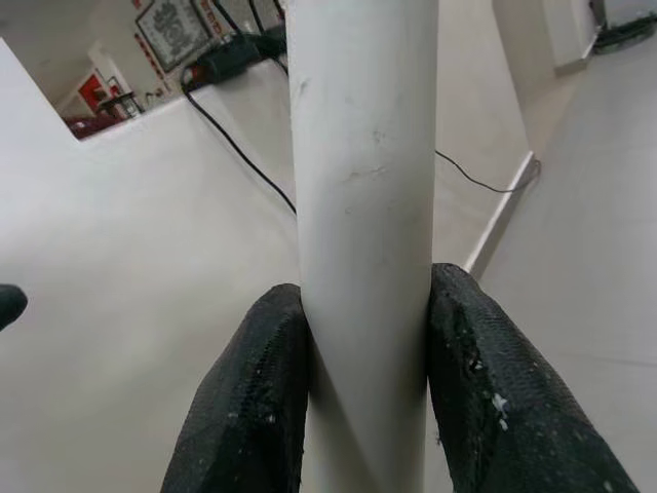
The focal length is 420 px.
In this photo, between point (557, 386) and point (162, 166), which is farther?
point (162, 166)

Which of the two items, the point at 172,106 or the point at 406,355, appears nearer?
the point at 406,355

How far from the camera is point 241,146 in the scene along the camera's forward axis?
2.192 ft

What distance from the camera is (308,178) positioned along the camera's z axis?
0.08 m

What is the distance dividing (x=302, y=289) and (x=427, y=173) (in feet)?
0.11

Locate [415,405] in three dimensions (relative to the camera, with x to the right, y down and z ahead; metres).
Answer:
(0.018, 0.033, 0.085)

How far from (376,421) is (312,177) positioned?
49 millimetres

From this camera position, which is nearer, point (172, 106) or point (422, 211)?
point (422, 211)

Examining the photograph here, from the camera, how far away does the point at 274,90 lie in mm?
712

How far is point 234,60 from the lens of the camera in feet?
2.03

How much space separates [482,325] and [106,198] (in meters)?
0.56

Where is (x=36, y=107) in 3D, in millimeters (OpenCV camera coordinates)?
(-339, -159, 484)

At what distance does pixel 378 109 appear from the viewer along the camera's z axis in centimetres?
7.0

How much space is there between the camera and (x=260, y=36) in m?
0.65

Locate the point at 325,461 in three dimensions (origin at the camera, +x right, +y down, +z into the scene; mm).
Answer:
(0, 47, 89)

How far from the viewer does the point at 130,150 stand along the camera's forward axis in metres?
0.56

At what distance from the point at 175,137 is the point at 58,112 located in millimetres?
144

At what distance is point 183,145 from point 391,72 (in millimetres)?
591

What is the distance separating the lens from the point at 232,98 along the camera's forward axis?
0.66 metres

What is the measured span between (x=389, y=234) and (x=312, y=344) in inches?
1.07

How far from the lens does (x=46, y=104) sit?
0.49m
